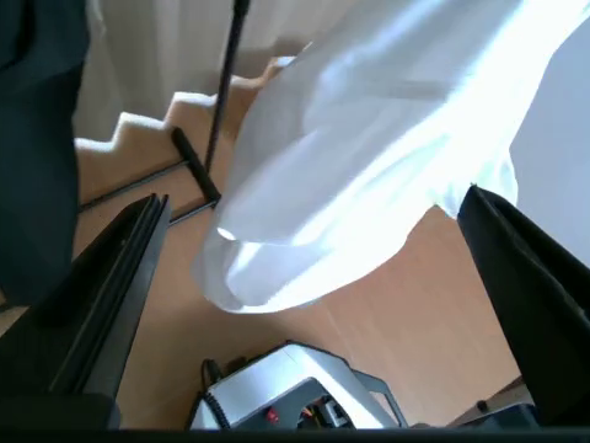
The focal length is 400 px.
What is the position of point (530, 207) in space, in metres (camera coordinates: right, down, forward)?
(0.849, -0.052, 1.471)

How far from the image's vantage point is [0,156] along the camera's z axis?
36.1 centimetres

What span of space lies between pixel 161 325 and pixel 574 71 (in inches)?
54.74

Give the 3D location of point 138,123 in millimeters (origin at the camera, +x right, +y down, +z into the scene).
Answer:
(-518, -324, 1315)

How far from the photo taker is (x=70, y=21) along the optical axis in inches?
14.61

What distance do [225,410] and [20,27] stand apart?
2.629 ft

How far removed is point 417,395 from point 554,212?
2.571 feet

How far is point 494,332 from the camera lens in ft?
4.734

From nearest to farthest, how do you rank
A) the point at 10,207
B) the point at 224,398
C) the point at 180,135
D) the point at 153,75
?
the point at 10,207 < the point at 224,398 < the point at 153,75 < the point at 180,135

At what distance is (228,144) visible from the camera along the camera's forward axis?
1403 millimetres

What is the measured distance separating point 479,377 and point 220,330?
34.91 inches

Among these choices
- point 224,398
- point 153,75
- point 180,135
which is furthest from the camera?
point 180,135

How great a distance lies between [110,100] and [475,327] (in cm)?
140.3

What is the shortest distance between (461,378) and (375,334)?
33.2 centimetres

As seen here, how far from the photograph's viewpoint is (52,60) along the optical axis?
35.2 cm

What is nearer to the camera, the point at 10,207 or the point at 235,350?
the point at 10,207

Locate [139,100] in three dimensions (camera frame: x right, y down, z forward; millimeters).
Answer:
(-470, -367, 1202)

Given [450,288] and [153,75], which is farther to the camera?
[450,288]

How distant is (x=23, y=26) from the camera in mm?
324

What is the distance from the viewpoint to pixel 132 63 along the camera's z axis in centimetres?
104.5

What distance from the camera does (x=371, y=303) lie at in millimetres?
1359

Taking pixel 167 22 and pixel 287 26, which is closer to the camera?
pixel 167 22

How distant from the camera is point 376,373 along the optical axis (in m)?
1.282
